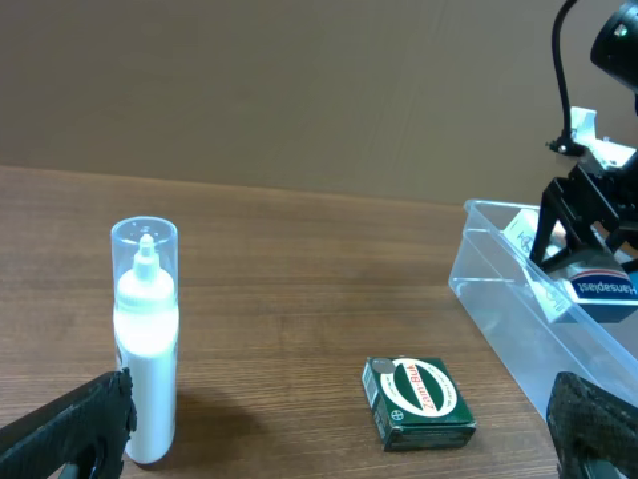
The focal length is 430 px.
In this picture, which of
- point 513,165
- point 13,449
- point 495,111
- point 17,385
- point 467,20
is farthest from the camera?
point 513,165

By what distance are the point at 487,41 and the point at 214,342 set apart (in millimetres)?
509

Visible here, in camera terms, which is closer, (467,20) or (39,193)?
(39,193)

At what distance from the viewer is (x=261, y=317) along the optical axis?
383 millimetres

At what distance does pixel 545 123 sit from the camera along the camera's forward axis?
64.2 cm

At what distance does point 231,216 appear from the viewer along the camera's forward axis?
534 millimetres

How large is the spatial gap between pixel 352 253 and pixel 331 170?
17.0 cm

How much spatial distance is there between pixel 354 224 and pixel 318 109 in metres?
0.16

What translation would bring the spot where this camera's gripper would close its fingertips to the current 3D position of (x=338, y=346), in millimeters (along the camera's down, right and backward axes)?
(57, 12, -271)

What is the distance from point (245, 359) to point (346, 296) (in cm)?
13.3

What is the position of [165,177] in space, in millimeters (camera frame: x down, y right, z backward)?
(-83, -206, -594)

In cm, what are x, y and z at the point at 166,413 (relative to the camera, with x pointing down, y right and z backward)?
(9.5, -8.3, -23.9)

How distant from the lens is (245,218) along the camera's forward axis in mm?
537

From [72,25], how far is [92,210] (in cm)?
20.3

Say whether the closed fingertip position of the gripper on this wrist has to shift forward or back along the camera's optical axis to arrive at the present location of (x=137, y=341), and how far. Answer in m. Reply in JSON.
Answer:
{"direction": "forward", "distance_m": 0.112}

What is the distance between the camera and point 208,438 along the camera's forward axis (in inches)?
10.80

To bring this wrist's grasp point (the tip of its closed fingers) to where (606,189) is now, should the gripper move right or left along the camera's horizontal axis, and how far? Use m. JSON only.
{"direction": "right", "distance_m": 0.210}

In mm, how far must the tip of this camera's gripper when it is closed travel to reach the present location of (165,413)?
179

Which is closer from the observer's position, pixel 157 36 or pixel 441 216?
pixel 157 36

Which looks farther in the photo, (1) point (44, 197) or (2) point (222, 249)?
(1) point (44, 197)

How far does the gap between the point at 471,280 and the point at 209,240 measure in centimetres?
28.2

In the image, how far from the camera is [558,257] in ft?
1.13

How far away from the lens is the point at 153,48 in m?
0.51

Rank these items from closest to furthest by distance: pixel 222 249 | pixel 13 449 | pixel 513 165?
1. pixel 13 449
2. pixel 222 249
3. pixel 513 165

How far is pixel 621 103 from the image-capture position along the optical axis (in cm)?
64.1

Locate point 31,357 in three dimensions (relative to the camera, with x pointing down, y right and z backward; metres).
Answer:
(0.081, -0.199, -0.307)

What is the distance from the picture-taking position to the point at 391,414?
0.28 meters
